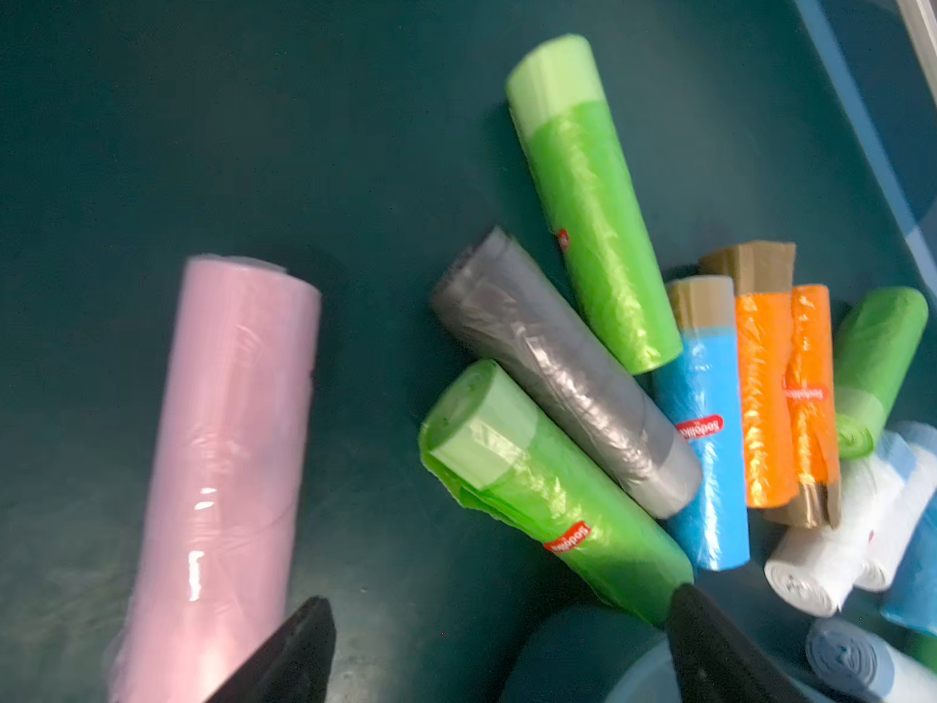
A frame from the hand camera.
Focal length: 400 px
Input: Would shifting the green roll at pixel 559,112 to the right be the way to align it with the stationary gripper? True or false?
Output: false
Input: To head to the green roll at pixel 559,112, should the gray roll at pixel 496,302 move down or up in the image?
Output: up
